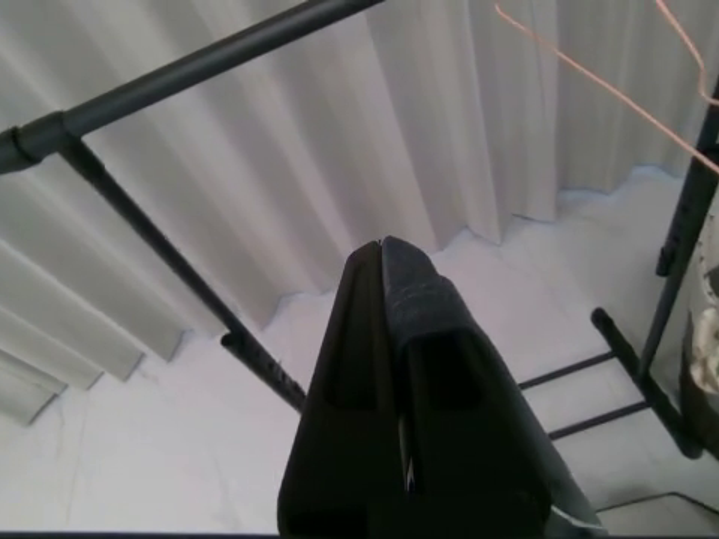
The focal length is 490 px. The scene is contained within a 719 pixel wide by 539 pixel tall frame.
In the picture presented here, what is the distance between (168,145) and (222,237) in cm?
33.5

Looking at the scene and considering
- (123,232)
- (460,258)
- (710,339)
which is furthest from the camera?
(460,258)

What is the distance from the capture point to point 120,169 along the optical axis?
1.103 m

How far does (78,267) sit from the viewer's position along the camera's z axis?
133.2 cm

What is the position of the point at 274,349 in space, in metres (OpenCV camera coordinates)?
(-0.278, 0.264, 1.579)

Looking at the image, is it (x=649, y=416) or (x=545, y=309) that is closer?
(x=649, y=416)

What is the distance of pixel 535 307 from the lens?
4.589 ft

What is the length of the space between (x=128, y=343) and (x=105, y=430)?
11.47 inches

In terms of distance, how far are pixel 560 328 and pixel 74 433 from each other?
5.209ft

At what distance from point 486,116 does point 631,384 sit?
2.465 ft

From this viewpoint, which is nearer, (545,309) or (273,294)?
(545,309)

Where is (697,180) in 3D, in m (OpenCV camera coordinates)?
(0.475, -0.125, 0.690)

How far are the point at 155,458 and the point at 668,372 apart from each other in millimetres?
1440

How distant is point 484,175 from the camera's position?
135.9 centimetres

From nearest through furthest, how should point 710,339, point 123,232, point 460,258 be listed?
point 710,339 < point 123,232 < point 460,258

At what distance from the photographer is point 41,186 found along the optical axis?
113.5 cm

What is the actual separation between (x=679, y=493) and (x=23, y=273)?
1700 millimetres

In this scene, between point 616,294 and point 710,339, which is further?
point 616,294

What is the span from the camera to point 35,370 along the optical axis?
1.594m

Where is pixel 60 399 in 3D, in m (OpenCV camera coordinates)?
(-1.072, 0.466, 1.678)

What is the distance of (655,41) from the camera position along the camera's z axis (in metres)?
1.193

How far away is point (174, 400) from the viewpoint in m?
1.550

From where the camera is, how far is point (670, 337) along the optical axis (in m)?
1.216
